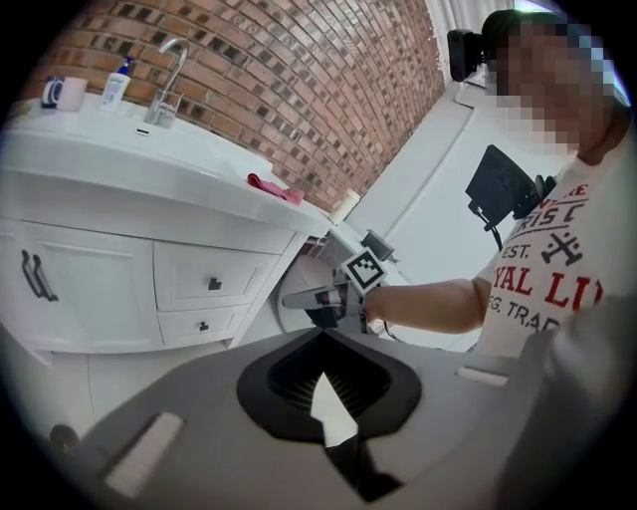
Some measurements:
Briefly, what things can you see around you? Sink, faucet, pump bottle, mugs, pink cloth, cabinet, person
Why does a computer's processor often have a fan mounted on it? The fan carries away the heat the processor makes so that it doesn't overheat.
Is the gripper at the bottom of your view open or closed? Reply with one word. Unclear
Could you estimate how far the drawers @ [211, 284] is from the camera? Maybe 31.4 centimetres.
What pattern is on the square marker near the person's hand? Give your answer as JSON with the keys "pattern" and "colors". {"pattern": "blocky grid of squares", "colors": ["black", "white"]}
